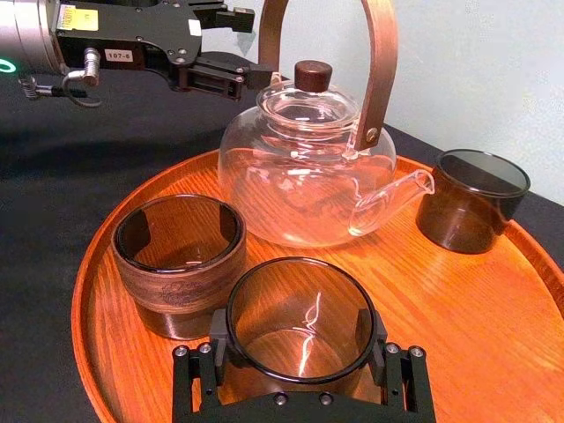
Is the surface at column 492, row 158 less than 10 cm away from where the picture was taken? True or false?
false
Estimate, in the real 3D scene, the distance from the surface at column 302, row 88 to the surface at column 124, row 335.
19.8 cm
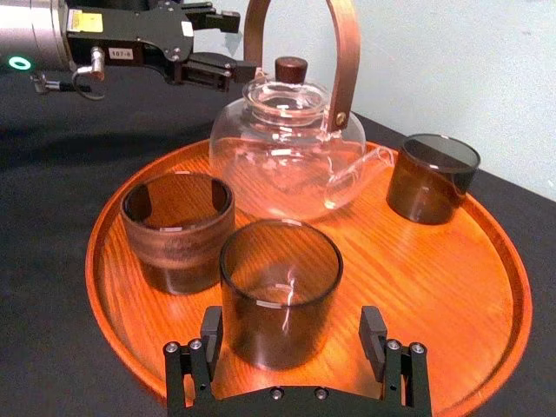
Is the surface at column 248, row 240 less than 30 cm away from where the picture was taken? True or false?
true
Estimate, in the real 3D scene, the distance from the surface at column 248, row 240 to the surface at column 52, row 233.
18.4 cm
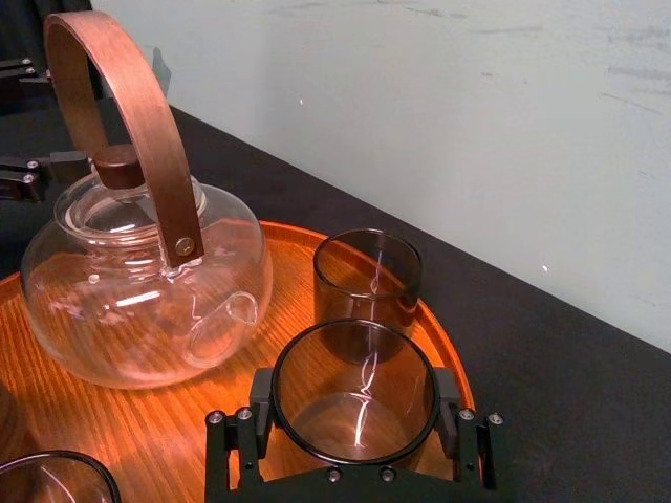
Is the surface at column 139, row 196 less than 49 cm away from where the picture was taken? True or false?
true
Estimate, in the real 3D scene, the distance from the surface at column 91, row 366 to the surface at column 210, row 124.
49.5 cm
